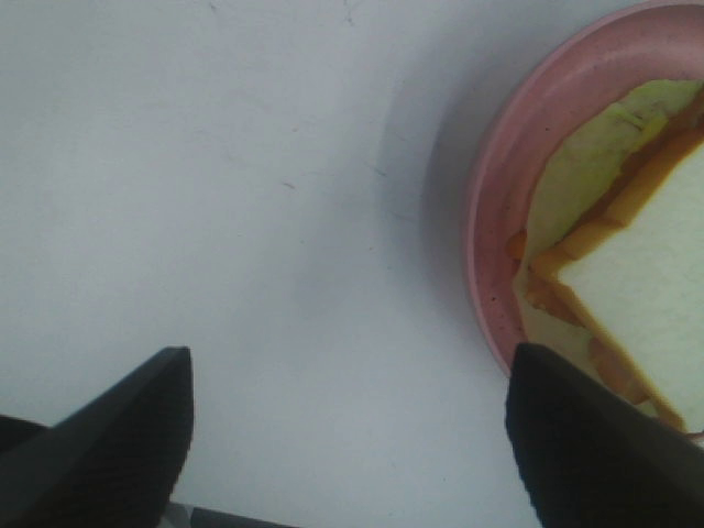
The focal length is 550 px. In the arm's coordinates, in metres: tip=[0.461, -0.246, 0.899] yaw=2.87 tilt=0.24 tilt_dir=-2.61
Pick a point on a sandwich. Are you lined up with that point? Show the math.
Sandwich: pixel (649, 276)
Where the gripper would land: (292, 249)
Gap right in the image: about 0.150 m
Gap up in the image: about -0.005 m
Image right, in the arm's axes = (cos(yaw), sin(yaw)) = (cos(2.87), sin(2.87)) = (-0.963, 0.268)
Image up, in the arm's axes = (-sin(yaw), cos(yaw)) = (-0.268, -0.963)
Move = gap right * image right + gap up * image up = 0.150 * (-0.963, 0.268) + (-0.005) * (-0.268, -0.963) = (-0.143, 0.045) m
Goal = tip + move = (0.461, -0.246) + (-0.143, 0.045) = (0.318, -0.201) m
Length of the move = sqrt((-0.143)^2 + 0.045^2) = 0.150 m
Lined up (within 0.02 m)? 0.150 >= 0.02, so no
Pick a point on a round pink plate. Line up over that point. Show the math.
Round pink plate: pixel (495, 198)
Where the gripper would land: (292, 249)
Gap right in the image: about 0.098 m
Gap up in the image: about 0.024 m
Image right, in the arm's axes = (cos(yaw), sin(yaw)) = (cos(2.87), sin(2.87)) = (-0.963, 0.268)
Image up, in the arm's axes = (-sin(yaw), cos(yaw)) = (-0.268, -0.963)
Move = gap right * image right + gap up * image up = 0.098 * (-0.963, 0.268) + 0.024 * (-0.268, -0.963) = (-0.101, 0.003) m
Goal = tip + move = (0.461, -0.246) + (-0.101, 0.003) = (0.360, -0.243) m
Length of the move = sqrt((-0.101)^2 + 0.003^2) = 0.101 m
Already lined up (within 0.02 m)? 0.101 >= 0.02, so no
